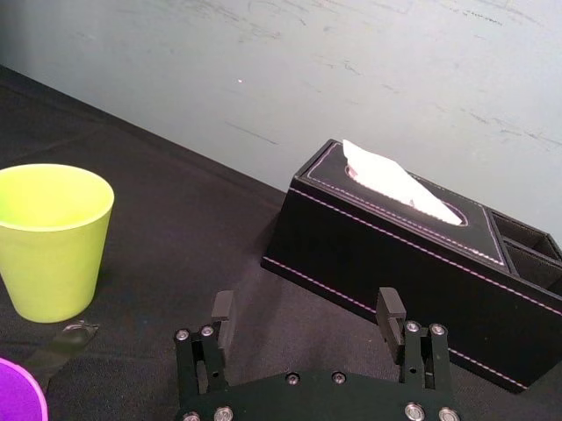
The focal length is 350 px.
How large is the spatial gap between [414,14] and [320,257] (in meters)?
0.450

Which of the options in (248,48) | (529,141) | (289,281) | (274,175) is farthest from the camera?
(274,175)

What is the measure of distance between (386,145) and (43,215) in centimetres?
53.9

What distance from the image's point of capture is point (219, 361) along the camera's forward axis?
0.145 meters

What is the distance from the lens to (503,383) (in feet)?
0.909

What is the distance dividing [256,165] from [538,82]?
494mm

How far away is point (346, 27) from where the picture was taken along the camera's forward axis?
22.12 inches

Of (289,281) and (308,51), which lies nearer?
(289,281)

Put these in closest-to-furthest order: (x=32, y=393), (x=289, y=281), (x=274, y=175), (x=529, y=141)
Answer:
(x=32, y=393)
(x=289, y=281)
(x=529, y=141)
(x=274, y=175)

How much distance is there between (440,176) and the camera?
0.612 metres

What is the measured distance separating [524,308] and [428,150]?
406 mm

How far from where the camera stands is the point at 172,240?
305 mm

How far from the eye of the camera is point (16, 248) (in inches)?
6.53

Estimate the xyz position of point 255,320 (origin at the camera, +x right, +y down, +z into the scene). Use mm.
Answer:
(-22, 79, 262)

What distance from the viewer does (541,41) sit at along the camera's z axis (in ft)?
1.605

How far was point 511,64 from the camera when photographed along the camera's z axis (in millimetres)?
511

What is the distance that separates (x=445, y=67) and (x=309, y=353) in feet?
1.641

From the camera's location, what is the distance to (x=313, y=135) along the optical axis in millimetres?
655

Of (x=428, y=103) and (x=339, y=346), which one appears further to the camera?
(x=428, y=103)

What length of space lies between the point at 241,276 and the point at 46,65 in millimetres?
824

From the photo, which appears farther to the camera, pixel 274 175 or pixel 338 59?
pixel 274 175

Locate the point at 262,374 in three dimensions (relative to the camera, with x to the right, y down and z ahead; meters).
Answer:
(-0.015, 0.105, 0.227)

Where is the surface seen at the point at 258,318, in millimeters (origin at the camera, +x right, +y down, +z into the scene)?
(-20, 79, 264)
